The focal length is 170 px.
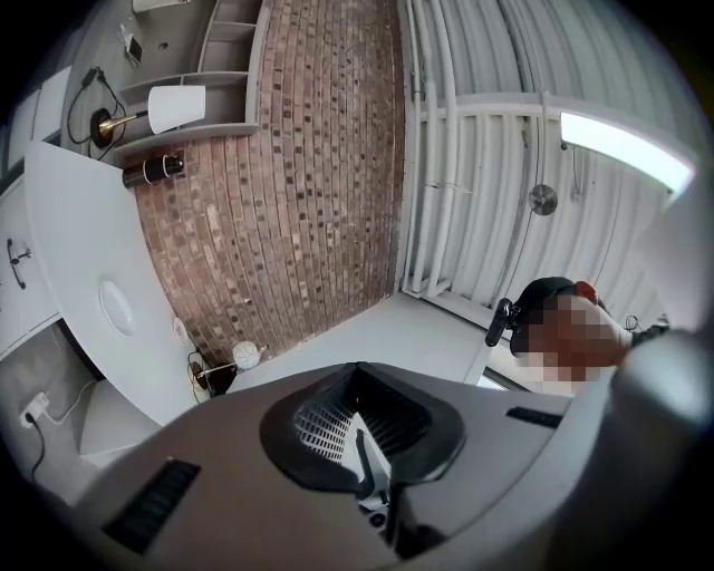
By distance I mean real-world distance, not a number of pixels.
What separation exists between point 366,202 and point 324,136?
0.529m

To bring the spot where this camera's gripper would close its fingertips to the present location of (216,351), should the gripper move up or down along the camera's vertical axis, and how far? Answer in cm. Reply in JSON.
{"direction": "down", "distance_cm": 36.0}

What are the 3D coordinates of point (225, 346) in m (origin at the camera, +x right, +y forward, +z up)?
(-0.785, 0.838, -0.383)

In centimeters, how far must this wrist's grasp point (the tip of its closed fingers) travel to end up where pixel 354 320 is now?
144.3

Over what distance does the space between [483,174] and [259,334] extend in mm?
2151

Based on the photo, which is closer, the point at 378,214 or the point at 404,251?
the point at 378,214

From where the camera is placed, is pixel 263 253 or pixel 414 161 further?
pixel 414 161

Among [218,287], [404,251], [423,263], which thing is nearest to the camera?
[218,287]

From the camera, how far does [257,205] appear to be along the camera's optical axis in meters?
0.723

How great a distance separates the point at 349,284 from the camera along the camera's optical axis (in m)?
1.367

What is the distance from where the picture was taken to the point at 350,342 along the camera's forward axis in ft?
4.270

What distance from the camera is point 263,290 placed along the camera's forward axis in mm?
905

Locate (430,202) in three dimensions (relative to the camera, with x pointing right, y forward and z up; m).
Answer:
(0.596, 1.216, 0.651)

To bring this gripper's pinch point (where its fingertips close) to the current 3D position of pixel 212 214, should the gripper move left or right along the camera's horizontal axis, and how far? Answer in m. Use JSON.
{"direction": "left", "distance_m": 0.660}

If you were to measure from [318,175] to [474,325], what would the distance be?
74.33 inches

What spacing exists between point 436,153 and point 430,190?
0.316 meters

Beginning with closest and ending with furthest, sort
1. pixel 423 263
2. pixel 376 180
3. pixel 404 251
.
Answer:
pixel 376 180
pixel 423 263
pixel 404 251

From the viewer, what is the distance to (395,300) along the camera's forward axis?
6.016 ft

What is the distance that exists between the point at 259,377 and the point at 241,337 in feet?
1.056

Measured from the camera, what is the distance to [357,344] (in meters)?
1.300

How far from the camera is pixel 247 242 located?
756 mm

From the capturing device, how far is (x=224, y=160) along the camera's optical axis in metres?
0.539

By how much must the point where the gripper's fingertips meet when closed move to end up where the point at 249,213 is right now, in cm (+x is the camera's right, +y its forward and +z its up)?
(-52.9, 60.3, 39.5)

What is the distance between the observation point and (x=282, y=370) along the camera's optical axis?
104.0 centimetres

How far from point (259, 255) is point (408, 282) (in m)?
1.367

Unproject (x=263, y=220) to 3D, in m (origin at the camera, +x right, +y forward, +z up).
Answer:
(-0.470, 0.772, 0.323)
